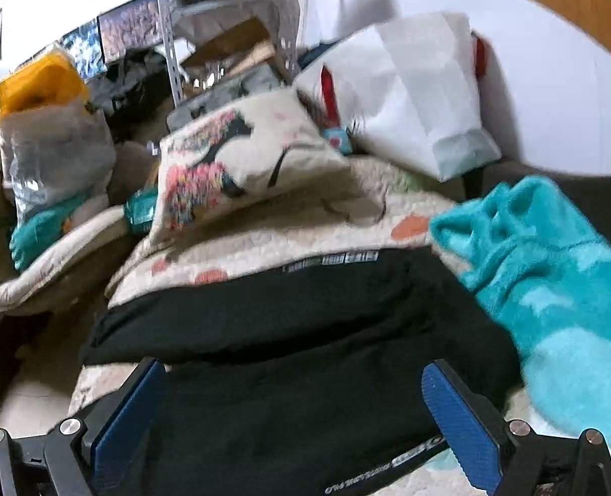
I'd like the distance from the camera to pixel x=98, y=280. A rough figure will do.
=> 23 inches
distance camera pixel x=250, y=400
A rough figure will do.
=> 11 inches
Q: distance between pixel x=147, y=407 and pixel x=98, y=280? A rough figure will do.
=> 25 inches
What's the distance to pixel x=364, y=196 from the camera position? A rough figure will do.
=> 24 inches
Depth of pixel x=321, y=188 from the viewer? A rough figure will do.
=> 25 inches
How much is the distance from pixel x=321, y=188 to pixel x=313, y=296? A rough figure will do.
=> 12 inches
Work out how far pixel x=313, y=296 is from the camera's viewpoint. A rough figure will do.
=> 15 inches
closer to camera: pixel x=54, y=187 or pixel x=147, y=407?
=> pixel x=147, y=407
